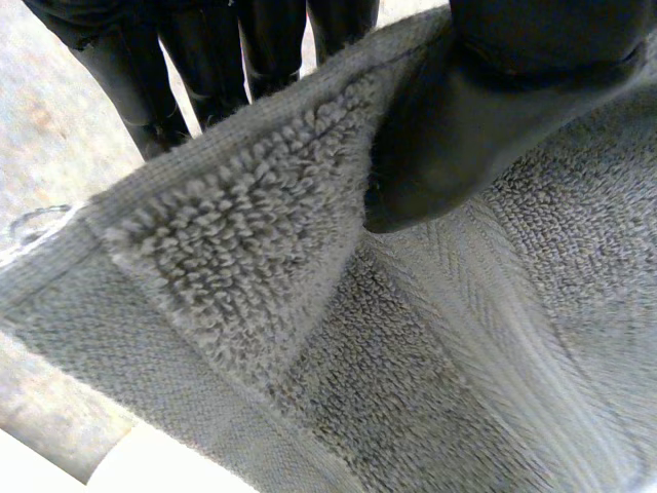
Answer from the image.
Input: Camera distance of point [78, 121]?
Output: 545 millimetres
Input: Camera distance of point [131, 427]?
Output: 608 millimetres
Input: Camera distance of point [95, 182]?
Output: 560 millimetres
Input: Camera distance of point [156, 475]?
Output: 472 millimetres
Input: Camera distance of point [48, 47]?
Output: 525 millimetres
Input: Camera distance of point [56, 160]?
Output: 539 millimetres
